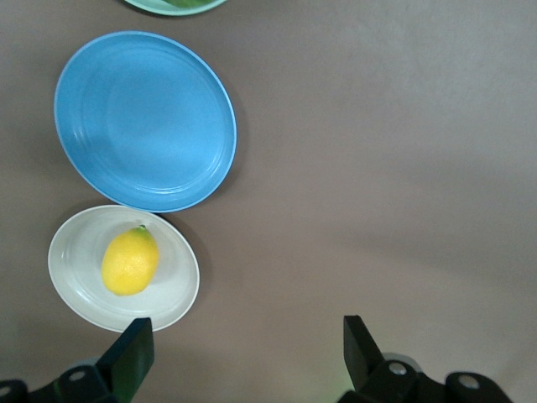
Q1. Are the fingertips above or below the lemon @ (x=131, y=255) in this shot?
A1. below

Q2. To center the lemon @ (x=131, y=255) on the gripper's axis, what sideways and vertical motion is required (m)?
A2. left 0.155 m / down 0.030 m

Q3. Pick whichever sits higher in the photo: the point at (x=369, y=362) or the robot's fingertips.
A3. the robot's fingertips

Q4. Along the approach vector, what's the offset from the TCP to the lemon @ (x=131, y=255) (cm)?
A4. 22.5 cm

